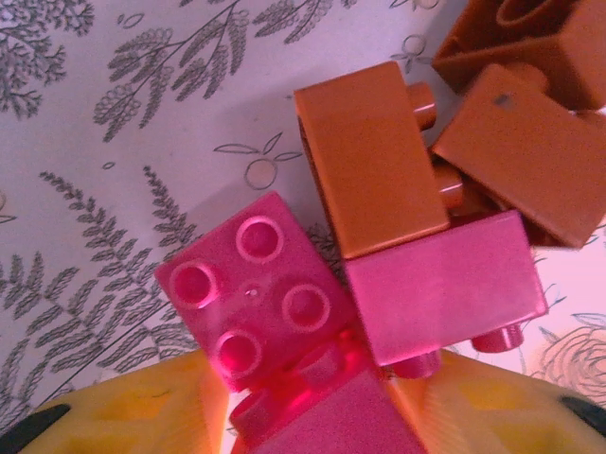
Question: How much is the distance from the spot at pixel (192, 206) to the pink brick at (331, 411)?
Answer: About 2.4 inches.

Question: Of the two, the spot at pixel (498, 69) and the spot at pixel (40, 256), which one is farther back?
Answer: The spot at pixel (40, 256) is further.

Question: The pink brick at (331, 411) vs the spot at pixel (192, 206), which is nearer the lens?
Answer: Closer: the pink brick at (331, 411)

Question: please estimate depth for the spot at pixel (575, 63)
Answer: It's roughly 2.4 inches from the lens.

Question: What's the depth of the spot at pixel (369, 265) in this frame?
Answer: Its depth is about 2.5 inches.

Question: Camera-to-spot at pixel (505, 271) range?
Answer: 2.5 inches.

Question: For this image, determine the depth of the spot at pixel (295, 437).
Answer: 2.5 inches or so.

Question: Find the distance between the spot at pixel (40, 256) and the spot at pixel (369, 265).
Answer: Somewhere around 3.5 inches.

